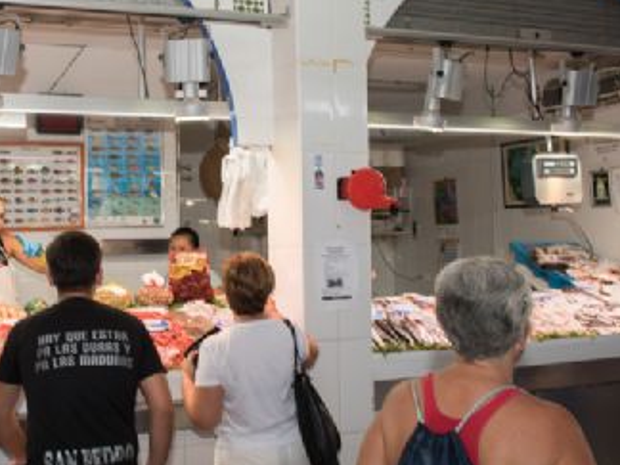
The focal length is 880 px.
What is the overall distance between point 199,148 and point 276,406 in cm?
644

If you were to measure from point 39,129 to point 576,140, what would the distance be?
4615 millimetres

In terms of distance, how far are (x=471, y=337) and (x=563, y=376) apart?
335 centimetres

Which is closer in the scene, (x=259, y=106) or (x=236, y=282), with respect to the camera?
(x=236, y=282)

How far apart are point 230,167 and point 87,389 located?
1908 mm

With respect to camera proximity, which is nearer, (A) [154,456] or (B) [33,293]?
(A) [154,456]

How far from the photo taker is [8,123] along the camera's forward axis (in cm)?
503

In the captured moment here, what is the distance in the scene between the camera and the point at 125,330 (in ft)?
10.3

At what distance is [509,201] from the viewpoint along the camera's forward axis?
29.5ft

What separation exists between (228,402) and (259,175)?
1441 mm

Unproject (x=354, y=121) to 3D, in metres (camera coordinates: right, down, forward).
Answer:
(0.23, -0.60, 4.77)

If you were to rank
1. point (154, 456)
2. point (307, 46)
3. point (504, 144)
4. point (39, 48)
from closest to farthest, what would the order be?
point (154, 456) → point (307, 46) → point (39, 48) → point (504, 144)

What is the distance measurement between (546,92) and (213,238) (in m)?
3.77

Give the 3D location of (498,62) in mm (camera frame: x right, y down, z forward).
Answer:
(1695, -1553, 8247)

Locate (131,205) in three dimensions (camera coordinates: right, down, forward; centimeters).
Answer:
(-161, -24, 780)

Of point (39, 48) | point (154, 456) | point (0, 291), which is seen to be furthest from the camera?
point (39, 48)

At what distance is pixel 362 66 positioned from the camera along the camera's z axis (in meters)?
4.82

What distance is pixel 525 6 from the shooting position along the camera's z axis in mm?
5692

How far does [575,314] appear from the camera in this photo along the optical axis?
239 inches

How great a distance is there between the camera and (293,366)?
3714 millimetres

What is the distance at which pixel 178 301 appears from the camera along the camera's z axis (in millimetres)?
5439

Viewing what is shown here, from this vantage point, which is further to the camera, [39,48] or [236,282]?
[39,48]

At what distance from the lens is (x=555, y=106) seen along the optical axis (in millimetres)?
8279
